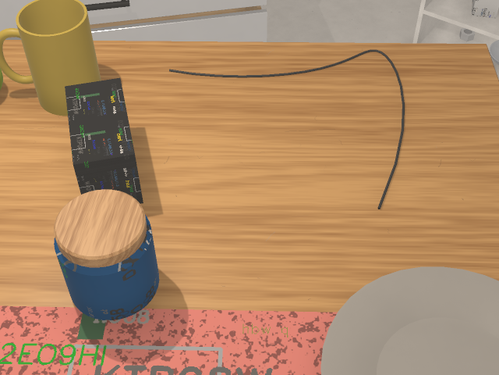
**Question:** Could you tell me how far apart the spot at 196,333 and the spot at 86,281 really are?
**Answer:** 11.4 cm

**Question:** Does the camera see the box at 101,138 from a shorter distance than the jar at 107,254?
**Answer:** No

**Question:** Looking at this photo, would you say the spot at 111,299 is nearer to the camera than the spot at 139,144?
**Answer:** Yes

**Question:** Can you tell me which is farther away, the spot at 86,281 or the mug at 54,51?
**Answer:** The mug at 54,51

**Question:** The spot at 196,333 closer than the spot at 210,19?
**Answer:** Yes

